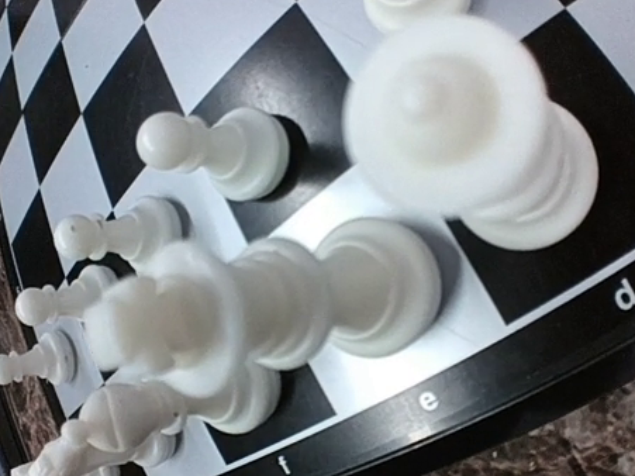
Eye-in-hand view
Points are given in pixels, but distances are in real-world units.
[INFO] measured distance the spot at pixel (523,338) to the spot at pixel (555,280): 0.9 cm
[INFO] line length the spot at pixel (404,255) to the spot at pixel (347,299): 1.0 cm
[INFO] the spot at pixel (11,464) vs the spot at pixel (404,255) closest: the spot at pixel (404,255)
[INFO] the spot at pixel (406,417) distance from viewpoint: 6.9 cm
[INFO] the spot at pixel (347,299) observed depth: 6.2 cm
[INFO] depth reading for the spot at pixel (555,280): 5.8 cm
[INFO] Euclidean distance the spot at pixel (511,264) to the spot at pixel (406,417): 2.8 cm
